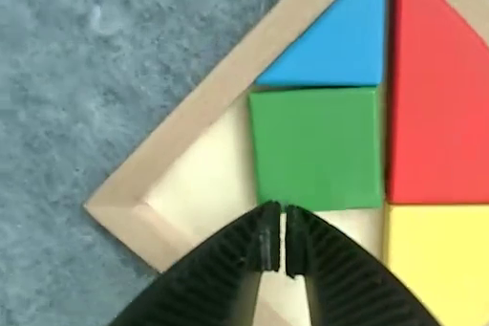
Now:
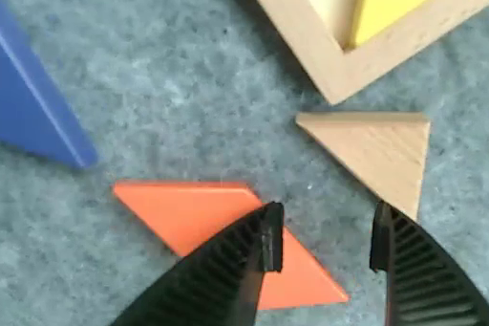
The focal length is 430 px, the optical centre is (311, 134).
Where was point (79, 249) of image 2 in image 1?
out of view
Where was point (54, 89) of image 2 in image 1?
out of view
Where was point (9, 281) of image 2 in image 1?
out of view
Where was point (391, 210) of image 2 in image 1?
on the gripper
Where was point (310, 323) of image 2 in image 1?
out of view
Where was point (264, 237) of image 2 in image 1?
on the gripper
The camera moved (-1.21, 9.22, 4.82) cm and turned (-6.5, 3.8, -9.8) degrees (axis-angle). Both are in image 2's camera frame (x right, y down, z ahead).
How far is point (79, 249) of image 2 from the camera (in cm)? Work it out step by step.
Match in image 1: out of view, so can't triangulate
Depth by eye ≈ 12.7 cm
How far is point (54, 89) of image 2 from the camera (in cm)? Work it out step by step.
Match in image 1: out of view, so can't triangulate
Depth by eye ≈ 10.9 cm
